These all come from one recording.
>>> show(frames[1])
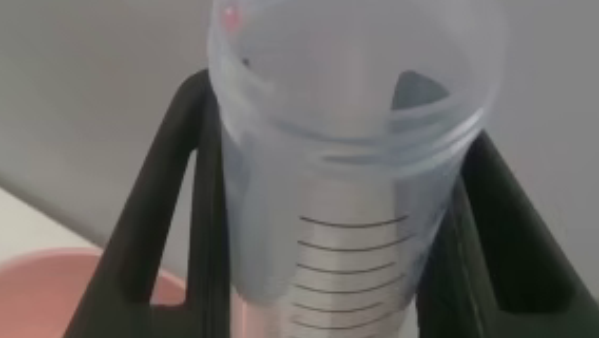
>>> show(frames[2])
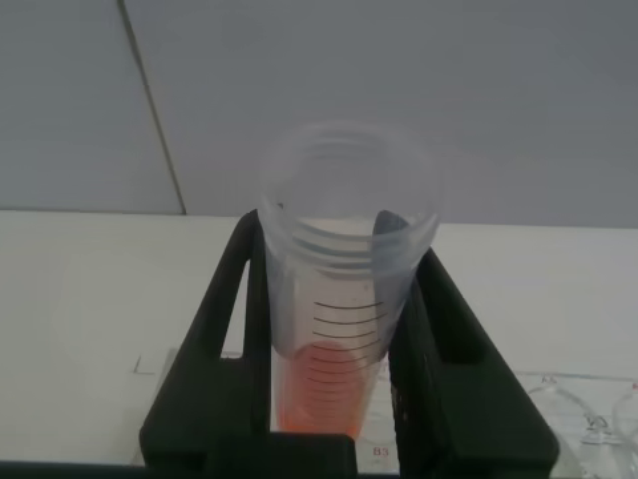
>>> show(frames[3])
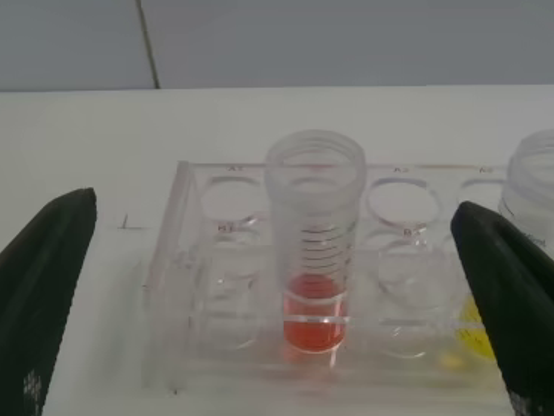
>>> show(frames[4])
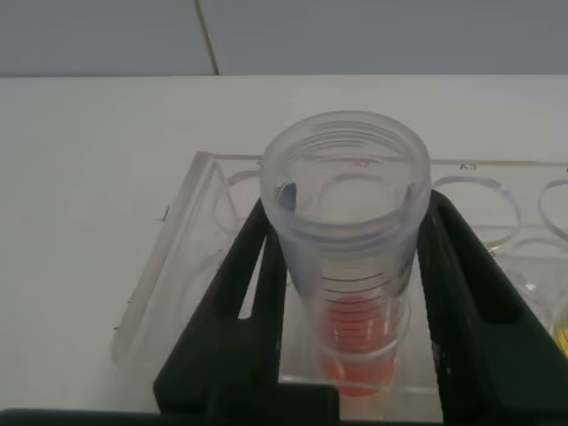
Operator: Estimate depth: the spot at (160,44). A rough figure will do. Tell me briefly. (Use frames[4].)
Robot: Depth: 32cm.
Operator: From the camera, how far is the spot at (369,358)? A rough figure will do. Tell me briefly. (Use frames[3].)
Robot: Maybe 23cm.
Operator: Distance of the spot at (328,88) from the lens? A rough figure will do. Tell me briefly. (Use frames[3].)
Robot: The camera is 40cm from the spot at (328,88).
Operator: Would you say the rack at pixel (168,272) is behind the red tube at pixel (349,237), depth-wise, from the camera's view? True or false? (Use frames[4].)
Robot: true
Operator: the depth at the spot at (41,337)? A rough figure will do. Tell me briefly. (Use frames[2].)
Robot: The spot at (41,337) sits about 29cm away.
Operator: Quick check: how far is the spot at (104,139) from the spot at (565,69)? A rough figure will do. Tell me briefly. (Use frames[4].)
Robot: 35cm
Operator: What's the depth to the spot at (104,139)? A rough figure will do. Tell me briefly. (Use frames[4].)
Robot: Its depth is about 29cm.
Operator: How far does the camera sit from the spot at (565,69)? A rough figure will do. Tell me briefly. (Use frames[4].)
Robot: Roughly 27cm from the viewpoint.
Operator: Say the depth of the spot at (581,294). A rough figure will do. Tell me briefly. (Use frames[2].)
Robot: 32cm or so.
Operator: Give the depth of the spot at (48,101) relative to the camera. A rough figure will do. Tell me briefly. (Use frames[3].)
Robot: 39cm or so.
